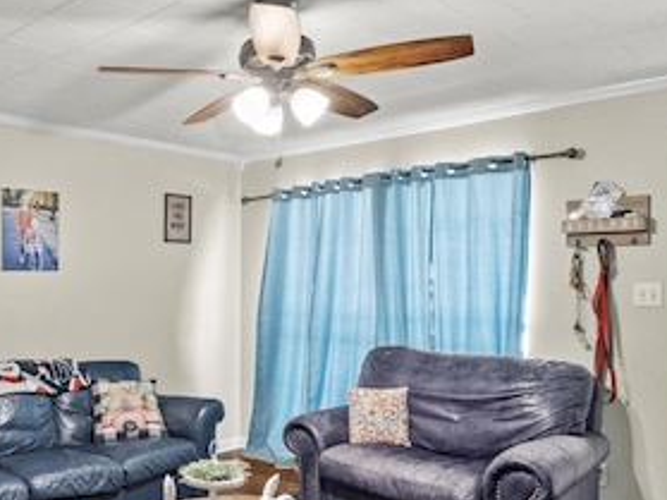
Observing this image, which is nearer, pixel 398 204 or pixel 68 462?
pixel 68 462

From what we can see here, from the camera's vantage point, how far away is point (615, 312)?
14.0 ft

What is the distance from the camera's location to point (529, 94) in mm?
4354

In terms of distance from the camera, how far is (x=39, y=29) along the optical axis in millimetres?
2868

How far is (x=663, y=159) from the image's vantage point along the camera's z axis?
4.21 metres

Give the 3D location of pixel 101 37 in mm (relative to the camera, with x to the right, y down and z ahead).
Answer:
(-978, -897, 2984)

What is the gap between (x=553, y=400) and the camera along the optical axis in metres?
3.98

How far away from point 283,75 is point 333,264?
253 cm

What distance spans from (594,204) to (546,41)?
1.17 meters

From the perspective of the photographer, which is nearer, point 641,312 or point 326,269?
point 641,312

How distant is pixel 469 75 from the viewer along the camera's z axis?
391cm

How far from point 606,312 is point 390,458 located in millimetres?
1416

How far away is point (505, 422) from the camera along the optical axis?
400cm

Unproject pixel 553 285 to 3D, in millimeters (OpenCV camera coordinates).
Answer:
(1183, 219, 4464)

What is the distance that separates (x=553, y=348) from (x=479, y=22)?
2045mm

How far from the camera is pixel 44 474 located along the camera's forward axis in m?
3.22

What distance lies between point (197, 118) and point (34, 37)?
2.54 ft

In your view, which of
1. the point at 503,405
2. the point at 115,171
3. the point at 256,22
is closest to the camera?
the point at 256,22

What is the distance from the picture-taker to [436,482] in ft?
11.5

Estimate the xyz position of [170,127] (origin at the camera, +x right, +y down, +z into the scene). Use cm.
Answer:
(-108, -80, 471)

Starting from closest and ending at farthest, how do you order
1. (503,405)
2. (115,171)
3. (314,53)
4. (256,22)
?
(256,22), (314,53), (503,405), (115,171)

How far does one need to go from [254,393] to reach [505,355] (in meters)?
1.96

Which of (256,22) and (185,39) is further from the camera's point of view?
(185,39)
